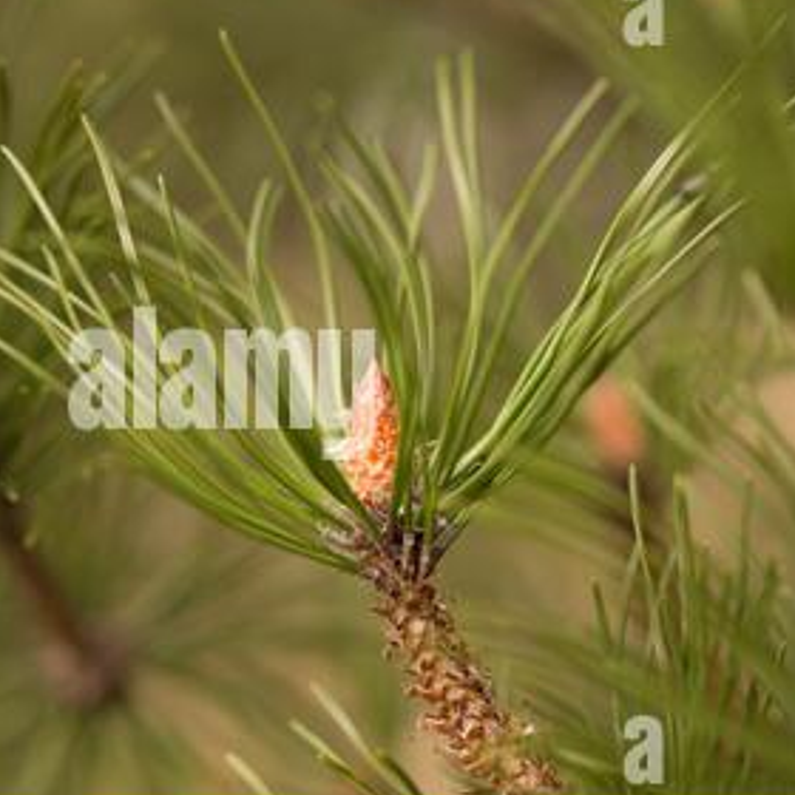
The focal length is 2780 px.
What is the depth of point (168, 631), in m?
0.498
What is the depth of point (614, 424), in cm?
42.1
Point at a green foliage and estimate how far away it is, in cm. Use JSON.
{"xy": [398, 308], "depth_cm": 35.5}
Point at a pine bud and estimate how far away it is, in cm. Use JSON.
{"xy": [373, 438], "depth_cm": 34.3}
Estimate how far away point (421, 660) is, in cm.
34.2
